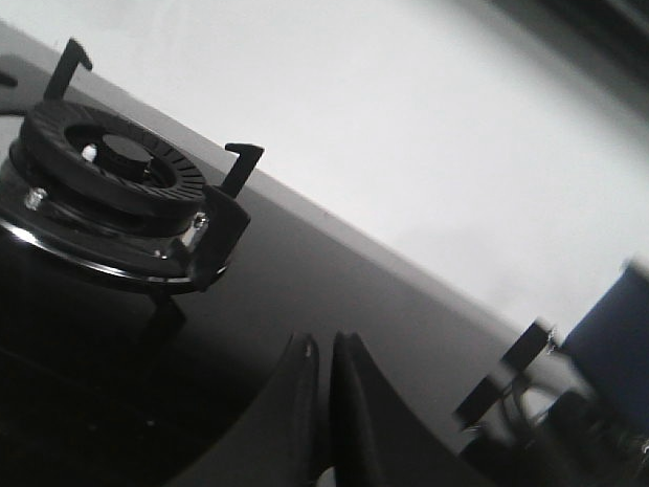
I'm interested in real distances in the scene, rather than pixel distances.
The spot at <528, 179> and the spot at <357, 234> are 0.210m apart.
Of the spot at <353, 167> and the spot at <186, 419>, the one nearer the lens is the spot at <186, 419>.
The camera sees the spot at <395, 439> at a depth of 0.074m.
